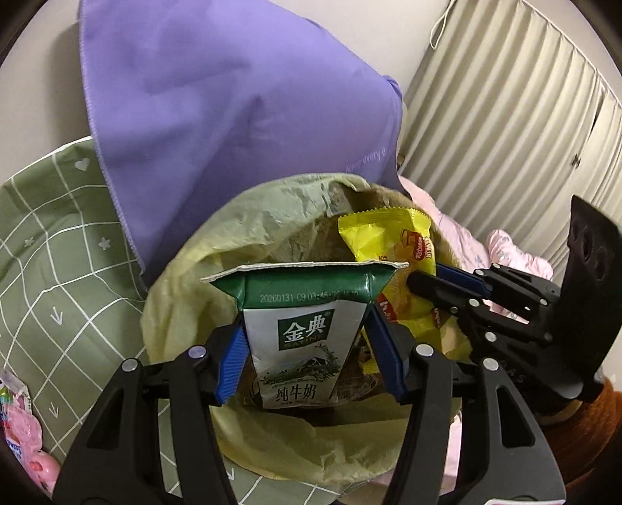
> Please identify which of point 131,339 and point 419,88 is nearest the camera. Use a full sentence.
Comparing point 131,339 and point 419,88, the smaller distance from the camera belongs to point 131,339.
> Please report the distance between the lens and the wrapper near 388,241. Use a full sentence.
The distance from the camera to the wrapper near 388,241 is 151 millimeters.
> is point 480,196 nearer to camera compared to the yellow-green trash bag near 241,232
no
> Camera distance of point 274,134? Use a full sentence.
Point 274,134 appears at a camera distance of 224 millimeters.
